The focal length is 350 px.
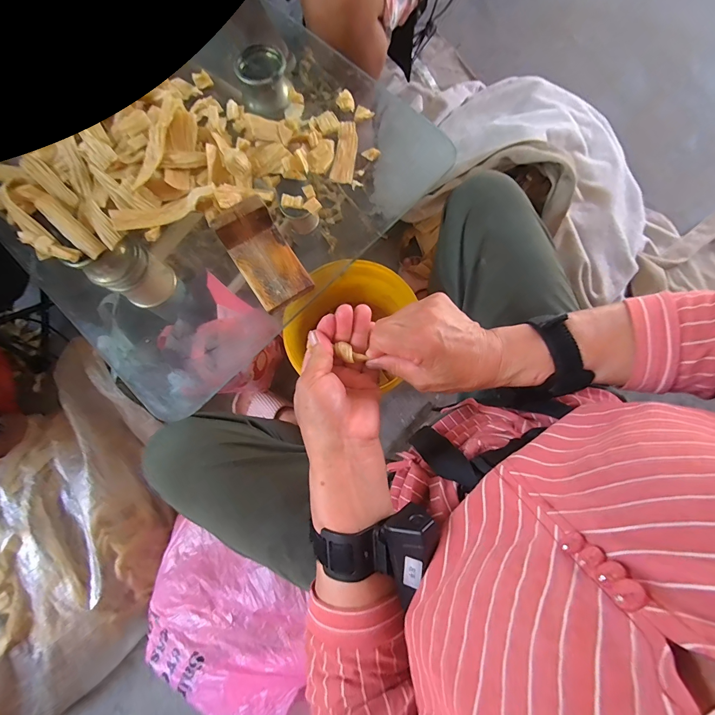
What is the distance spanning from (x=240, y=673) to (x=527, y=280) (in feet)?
2.491

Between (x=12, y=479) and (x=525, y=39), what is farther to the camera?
(x=525, y=39)

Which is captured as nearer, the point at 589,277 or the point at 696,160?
the point at 589,277

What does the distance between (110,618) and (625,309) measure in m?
0.926

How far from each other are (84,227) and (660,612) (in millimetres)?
585

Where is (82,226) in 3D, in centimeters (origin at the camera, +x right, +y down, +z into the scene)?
(-33.0, -15.7, 41.5)

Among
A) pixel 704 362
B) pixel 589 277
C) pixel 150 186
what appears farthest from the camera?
pixel 589 277

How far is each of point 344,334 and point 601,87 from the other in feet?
4.160

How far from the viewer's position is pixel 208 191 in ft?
1.309

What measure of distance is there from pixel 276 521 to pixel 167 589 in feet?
1.465

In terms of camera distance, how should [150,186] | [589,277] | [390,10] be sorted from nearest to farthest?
[150,186]
[390,10]
[589,277]

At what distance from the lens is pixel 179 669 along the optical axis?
23.58 inches

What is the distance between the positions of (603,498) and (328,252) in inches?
31.89

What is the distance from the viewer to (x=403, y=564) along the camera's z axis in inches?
9.62

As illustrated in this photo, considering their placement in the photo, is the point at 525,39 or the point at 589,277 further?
the point at 525,39

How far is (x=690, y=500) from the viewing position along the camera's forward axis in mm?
151

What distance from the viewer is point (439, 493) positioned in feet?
0.962

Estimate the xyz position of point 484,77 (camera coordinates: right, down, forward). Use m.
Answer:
(0.383, -0.848, 1.044)

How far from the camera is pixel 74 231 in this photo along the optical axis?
0.410 metres

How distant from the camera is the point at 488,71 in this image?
1038 mm

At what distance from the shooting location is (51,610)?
23.77 inches

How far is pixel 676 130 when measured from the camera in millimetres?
988

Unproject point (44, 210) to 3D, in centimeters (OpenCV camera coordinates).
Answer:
(-37.1, -17.4, 40.9)
